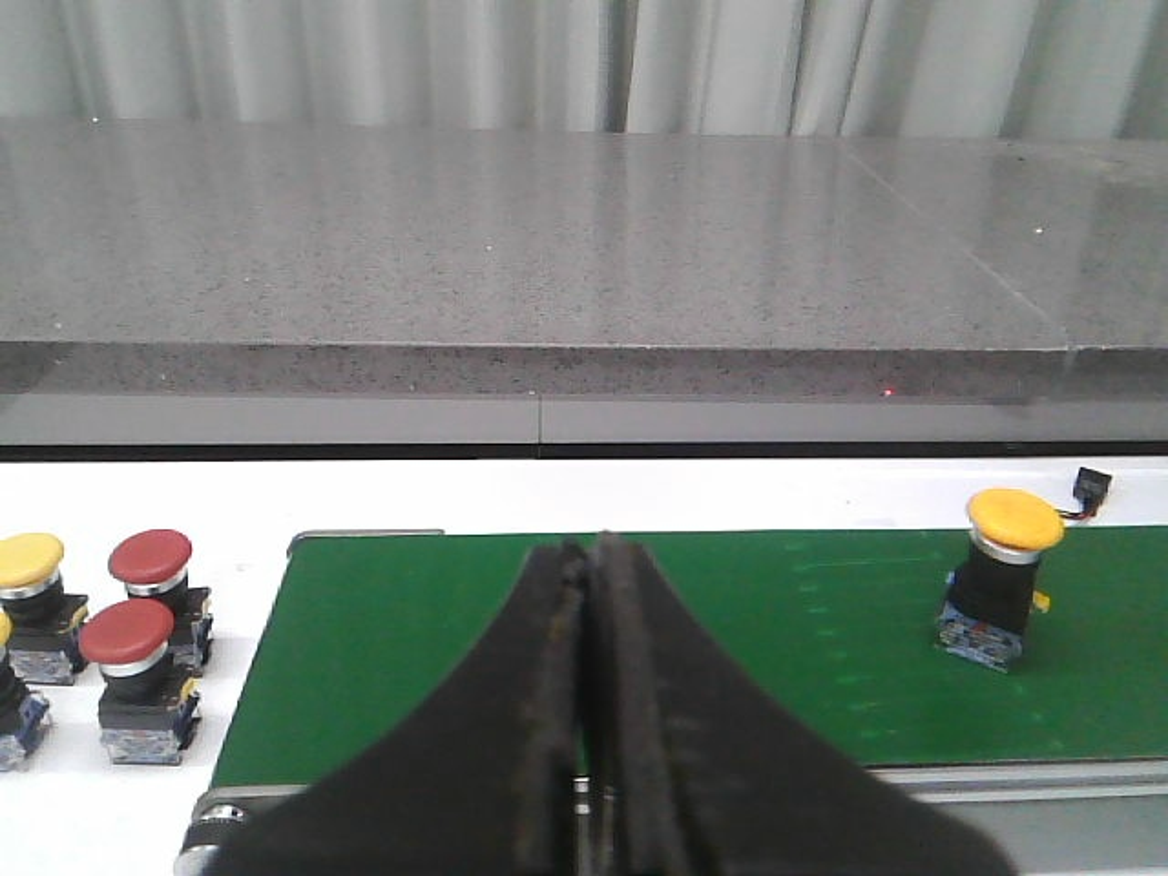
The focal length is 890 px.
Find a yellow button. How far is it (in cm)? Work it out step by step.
Location: (1011, 519)
Endpoints: (971, 520), (1061, 520)
Span in pixels = 1061 - 971 = 90 px
True span ≈ 3.7 cm
Depth = focal length × true span / span in pixels = 890 × 3.7 / 90 = 36.6 cm
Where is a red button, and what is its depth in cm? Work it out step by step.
Location: (152, 555)
Endpoints: (112, 556), (190, 556)
Span in pixels = 190 - 112 = 78 px
True span ≈ 3.7 cm
Depth = focal length × true span / span in pixels = 890 × 3.7 / 78 = 42.2 cm
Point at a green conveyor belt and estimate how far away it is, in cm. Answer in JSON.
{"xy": [825, 612], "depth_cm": 42.8}
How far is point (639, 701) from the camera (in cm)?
7.9
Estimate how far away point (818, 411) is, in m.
0.660
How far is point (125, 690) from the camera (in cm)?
40.3
